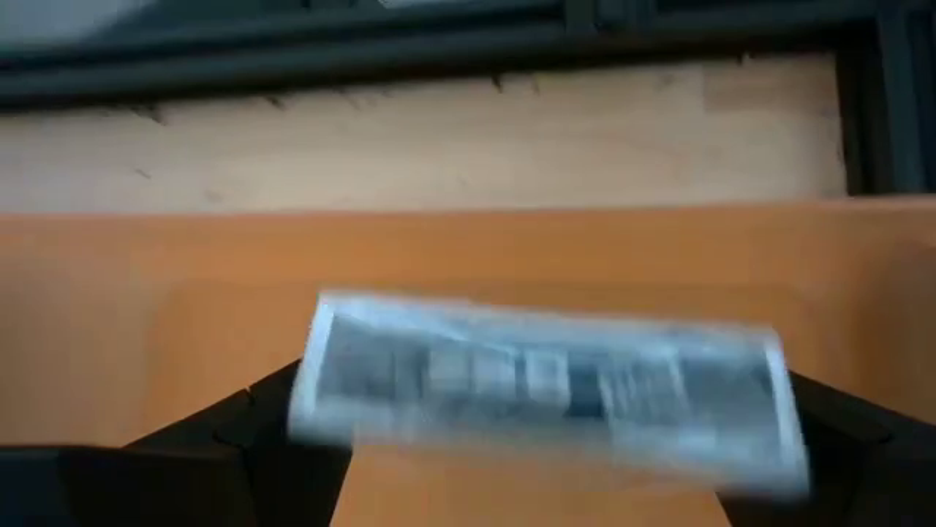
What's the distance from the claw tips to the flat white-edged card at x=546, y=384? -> 0.03 metres
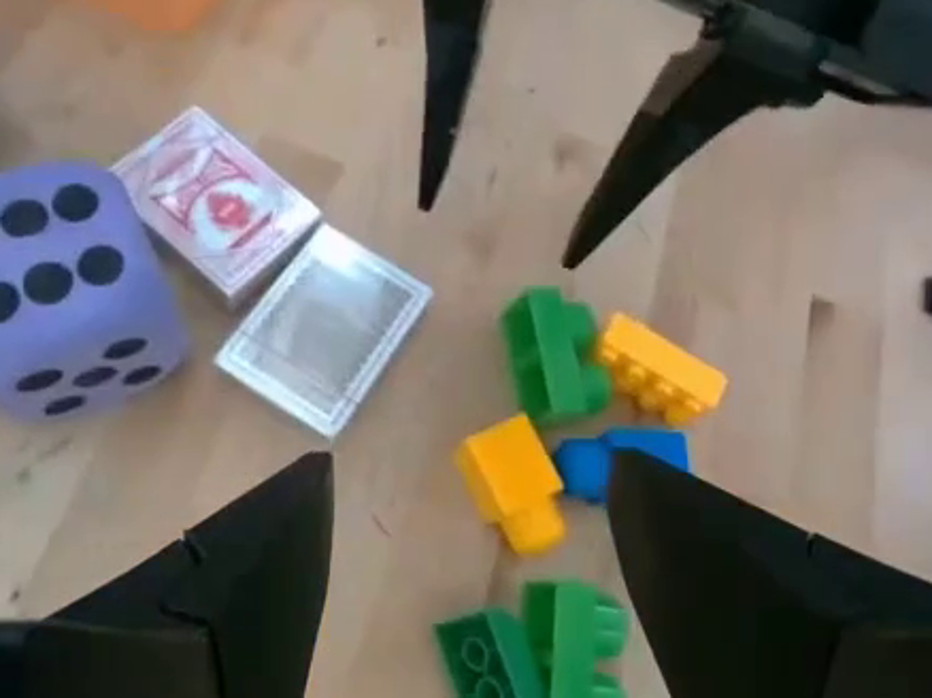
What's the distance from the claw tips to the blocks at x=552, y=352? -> 0.22 metres
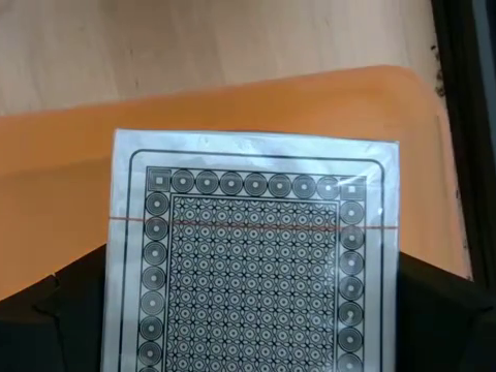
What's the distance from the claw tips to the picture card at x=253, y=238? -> 0.04 metres
